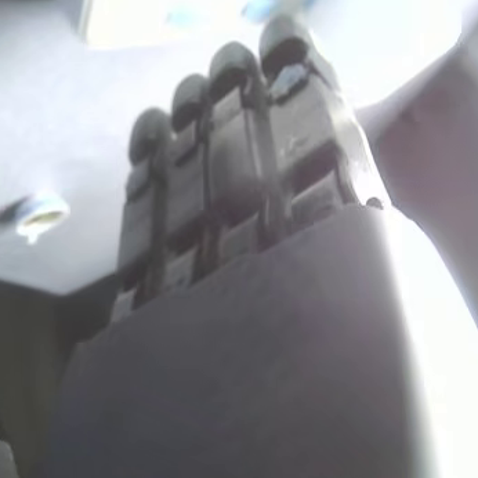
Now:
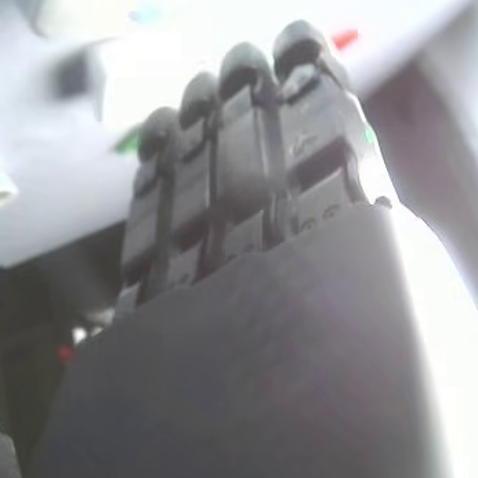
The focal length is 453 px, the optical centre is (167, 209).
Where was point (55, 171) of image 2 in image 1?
[103, 192]
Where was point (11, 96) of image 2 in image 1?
[58, 117]
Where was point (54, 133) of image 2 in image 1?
[99, 152]
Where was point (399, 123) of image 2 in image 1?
[447, 122]
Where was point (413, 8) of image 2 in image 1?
[444, 3]
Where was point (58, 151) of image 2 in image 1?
[104, 171]
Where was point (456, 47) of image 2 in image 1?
out of view
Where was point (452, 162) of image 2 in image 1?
out of view
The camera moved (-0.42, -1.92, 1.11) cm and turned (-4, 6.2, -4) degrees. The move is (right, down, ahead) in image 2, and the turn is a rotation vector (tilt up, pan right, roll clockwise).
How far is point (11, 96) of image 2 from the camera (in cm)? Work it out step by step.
Same point in image 1: (58, 117)
Lens distortion: small
With the camera's turn undone = (58, 117) rotated by (4, -6.2, 4) degrees = (10, 70)
Parallax in y = 70 - 96 = -26 px
Pixels from centre = 70 - 209 = -139 px
Depth = (focal length * move down - pixels from centre * move ahead) / parallax = (453 * (-1.92) - (-139) * 1.11) / (-26) = (-869.76 - (-154.29)) / (-26) = -715.47 / (-26) = 27.5 cm
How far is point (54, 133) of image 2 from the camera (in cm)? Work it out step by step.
Same point in image 1: (99, 152)
Lens distortion: small
With the camera's turn undone = (99, 152) rotated by (4, -6.2, 4) degrees = (52, 111)
Parallax in y = 111 - 133 = -22 px
Pixels from centre = 111 - 209 = -98 px
Depth = (focal length * move down - pixels from centre * move ahead) / parallax = (453 * (-1.92) - (-98) * 1.11) / (-22) = (-869.76 - (-108.78)) / (-22) = -760.98 / (-22) = 34.6 cm
